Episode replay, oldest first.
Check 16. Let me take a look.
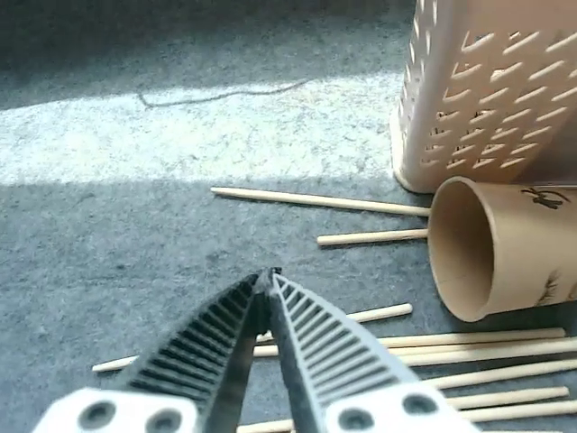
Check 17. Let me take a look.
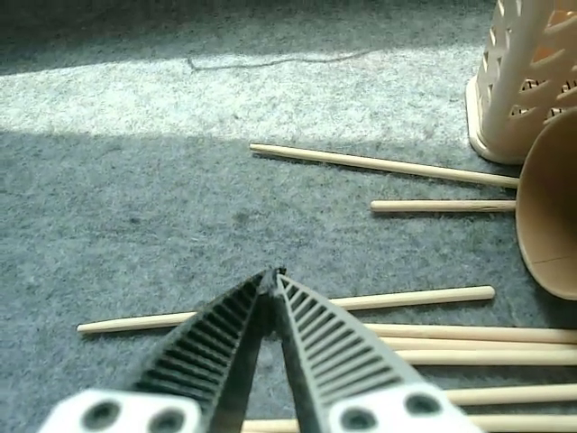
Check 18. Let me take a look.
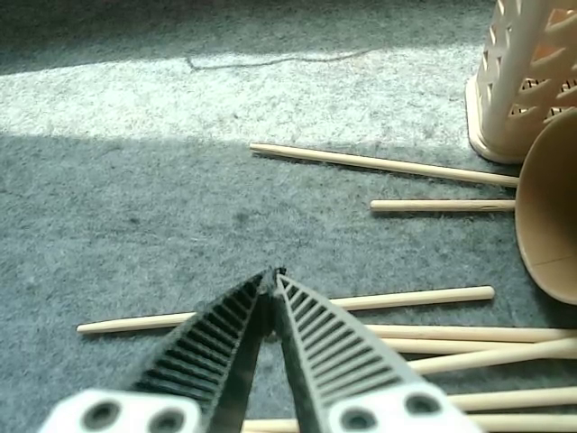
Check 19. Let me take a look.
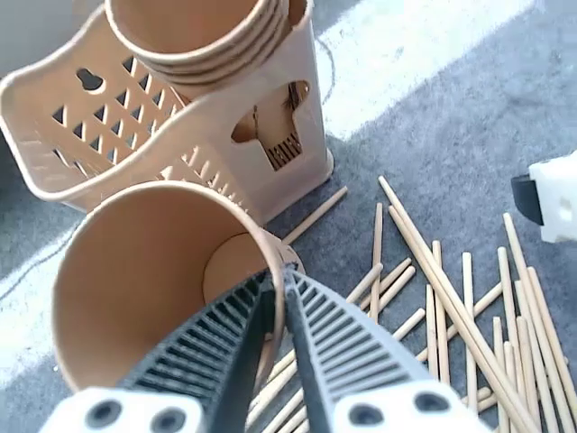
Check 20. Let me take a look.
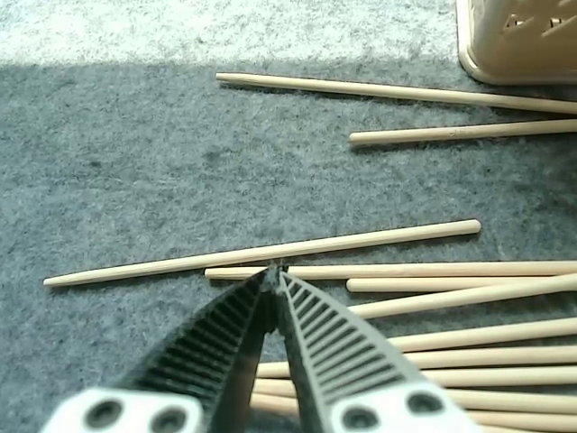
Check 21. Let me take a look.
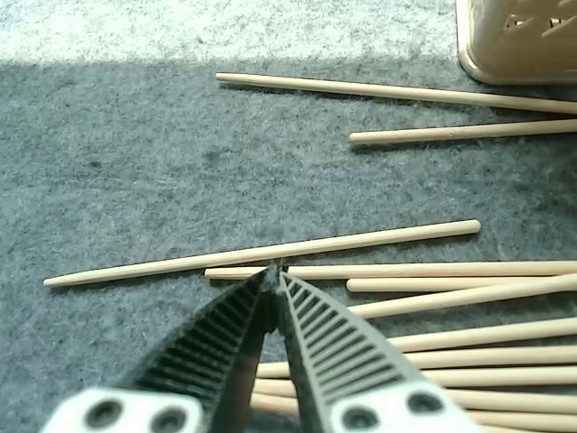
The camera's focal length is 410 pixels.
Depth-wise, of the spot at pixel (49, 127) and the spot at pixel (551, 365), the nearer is the spot at pixel (551, 365).
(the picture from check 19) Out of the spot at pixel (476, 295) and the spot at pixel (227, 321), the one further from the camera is the spot at pixel (476, 295).
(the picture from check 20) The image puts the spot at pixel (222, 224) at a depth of 188 mm.
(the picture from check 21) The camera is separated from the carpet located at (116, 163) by 211 mm.
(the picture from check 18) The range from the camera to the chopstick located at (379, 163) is 223 mm.
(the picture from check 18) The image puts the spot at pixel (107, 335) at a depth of 196 mm.
